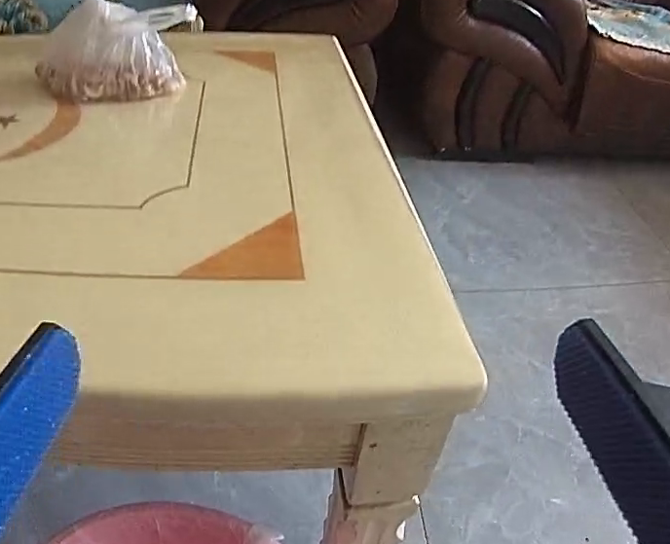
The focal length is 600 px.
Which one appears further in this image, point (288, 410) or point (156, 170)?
point (156, 170)

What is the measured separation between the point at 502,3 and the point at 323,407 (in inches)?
51.84

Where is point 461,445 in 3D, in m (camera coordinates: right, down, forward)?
(0.198, 0.280, 0.912)

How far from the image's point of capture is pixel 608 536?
2.540 feet

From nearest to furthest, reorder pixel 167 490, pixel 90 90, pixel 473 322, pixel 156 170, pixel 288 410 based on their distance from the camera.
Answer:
pixel 288 410
pixel 156 170
pixel 90 90
pixel 167 490
pixel 473 322

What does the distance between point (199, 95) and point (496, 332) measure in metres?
0.707

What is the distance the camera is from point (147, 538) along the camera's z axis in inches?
20.18

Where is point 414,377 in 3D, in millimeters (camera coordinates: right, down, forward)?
(54, 73, 405)

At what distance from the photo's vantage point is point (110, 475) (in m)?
0.802

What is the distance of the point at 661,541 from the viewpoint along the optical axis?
8.5cm

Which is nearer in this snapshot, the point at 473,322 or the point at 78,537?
the point at 78,537

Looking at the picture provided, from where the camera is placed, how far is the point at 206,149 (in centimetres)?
63.1

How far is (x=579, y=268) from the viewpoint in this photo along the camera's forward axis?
51.30 inches

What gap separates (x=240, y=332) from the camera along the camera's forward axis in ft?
1.389

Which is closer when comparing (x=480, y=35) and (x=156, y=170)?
(x=156, y=170)

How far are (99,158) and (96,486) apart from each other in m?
0.487

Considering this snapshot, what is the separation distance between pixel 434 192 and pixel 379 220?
99.8 centimetres

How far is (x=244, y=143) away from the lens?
0.654 meters

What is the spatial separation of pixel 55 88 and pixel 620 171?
5.300ft

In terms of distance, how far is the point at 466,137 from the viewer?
1.611 meters

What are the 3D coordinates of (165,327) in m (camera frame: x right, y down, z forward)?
(-0.121, 0.042, 0.418)

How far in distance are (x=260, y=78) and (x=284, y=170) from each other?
26.6 centimetres

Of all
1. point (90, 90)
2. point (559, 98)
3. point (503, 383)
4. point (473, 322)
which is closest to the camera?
point (90, 90)
